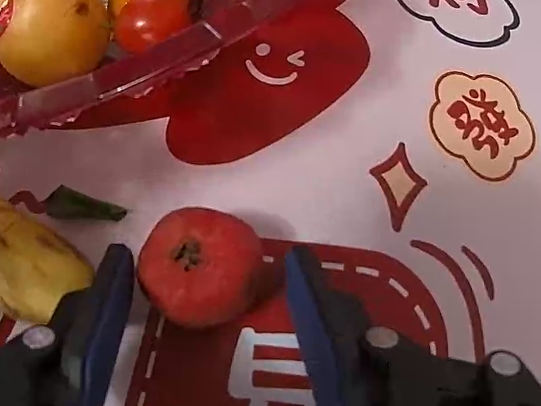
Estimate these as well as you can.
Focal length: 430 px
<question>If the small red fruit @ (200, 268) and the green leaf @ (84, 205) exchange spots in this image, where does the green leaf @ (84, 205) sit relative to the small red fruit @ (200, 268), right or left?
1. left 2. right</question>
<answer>2.</answer>
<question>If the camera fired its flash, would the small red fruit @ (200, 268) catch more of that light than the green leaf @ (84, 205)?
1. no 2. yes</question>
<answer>2.</answer>
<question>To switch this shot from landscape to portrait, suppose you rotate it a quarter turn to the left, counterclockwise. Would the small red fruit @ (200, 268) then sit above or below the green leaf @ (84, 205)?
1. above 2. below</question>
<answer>1.</answer>
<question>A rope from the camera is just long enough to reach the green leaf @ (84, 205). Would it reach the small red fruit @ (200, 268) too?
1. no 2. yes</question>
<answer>2.</answer>
